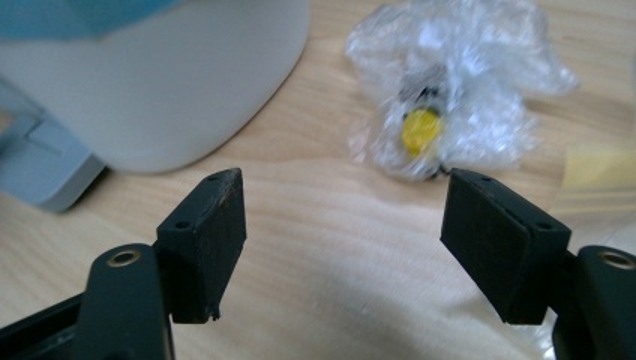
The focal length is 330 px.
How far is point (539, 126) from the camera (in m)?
0.183
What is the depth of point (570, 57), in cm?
21.5
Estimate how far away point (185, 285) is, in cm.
6.7
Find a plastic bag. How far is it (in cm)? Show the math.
Pixel: (449, 56)
Opposite edges: (367, 92), (576, 82)
Size in pixels = sqrt((576 - 367)^2 + (92 - 82)^2) = 209 px
Real size ≈ 11.4 cm
Depth = focal length * real size / size in pixels = 330 * 11.4 / 209 = 18.0 cm
